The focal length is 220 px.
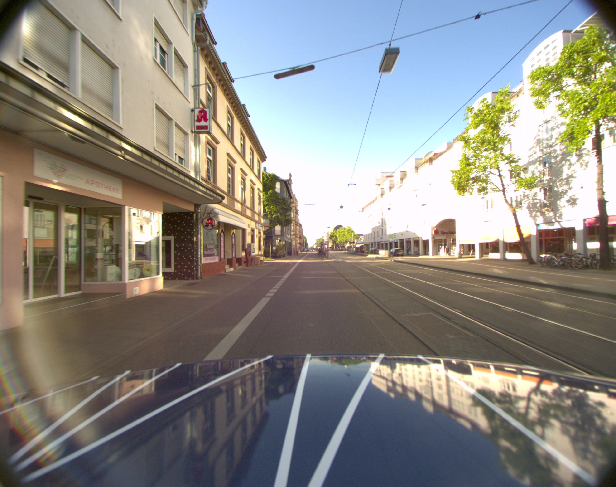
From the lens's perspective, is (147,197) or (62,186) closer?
(62,186)

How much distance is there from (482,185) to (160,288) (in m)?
26.5

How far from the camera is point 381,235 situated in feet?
199

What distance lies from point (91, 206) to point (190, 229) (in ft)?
14.3

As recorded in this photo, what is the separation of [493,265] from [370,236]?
182 feet

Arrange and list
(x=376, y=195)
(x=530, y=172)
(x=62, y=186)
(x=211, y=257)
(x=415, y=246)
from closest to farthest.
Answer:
(x=62, y=186), (x=211, y=257), (x=530, y=172), (x=415, y=246), (x=376, y=195)

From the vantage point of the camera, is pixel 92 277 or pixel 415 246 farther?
pixel 415 246

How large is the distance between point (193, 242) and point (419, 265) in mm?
17381

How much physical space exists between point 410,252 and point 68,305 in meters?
54.5

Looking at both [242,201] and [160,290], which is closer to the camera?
[160,290]

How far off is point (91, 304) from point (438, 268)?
18201 millimetres

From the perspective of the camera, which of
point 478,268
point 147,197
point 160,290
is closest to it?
point 147,197

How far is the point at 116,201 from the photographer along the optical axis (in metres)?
5.98

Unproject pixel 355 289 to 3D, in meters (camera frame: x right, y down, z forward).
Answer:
(1.85, 1.72, 8.62)

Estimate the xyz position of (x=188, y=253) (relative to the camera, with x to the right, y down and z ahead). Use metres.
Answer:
(-5.51, 0.33, 9.87)

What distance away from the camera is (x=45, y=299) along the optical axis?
6.18 meters

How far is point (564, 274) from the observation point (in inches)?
511

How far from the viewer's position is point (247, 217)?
18116mm

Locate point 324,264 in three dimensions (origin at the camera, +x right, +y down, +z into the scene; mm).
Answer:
(1540, 1903, 22455)

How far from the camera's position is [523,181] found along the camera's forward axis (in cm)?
1694

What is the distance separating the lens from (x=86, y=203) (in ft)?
17.1

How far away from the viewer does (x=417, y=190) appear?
40.7m

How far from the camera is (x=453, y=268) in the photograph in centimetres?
1535
